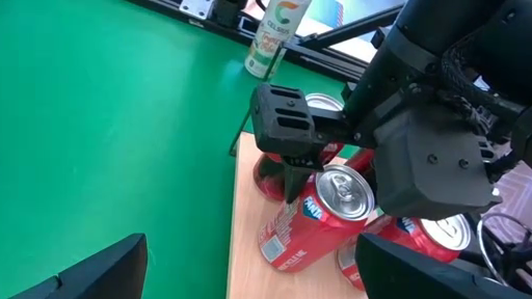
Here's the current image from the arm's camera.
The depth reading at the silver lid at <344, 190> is 28.6 cm.
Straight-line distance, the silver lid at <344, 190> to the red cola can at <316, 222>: 3.7 cm.
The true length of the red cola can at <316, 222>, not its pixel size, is 12.7 cm.
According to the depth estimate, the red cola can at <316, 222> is 28.1 cm from the camera.
